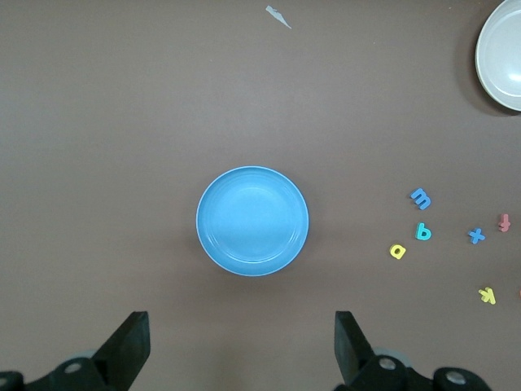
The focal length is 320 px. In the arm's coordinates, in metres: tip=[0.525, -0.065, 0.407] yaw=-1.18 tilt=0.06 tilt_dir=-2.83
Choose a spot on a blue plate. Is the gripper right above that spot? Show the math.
Blue plate: pixel (252, 219)
Going straight down, the gripper lands at: (258, 199)
Error right in the image ≈ -0.012 m
Error up in the image ≈ -0.036 m
Image right, in the arm's axes = (cos(yaw), sin(yaw)) = (cos(-1.18), sin(-1.18)) = (0.381, -0.925)
Image up, in the arm's axes = (-sin(yaw), cos(yaw)) = (0.925, 0.381)
Move = error right · image right + error up · image up = -0.012 · (0.381, -0.925) + (-0.036) · (0.925, 0.381) = (-0.038, -0.003) m
Goal = tip + move = (0.525, -0.065) + (-0.038, -0.003) = (0.487, -0.068) m
Distance to move = √((-0.038)² + (-0.003)²) = 0.038 m
Lined up (within 0.02 m)? 0.038 ≥ 0.02, so no
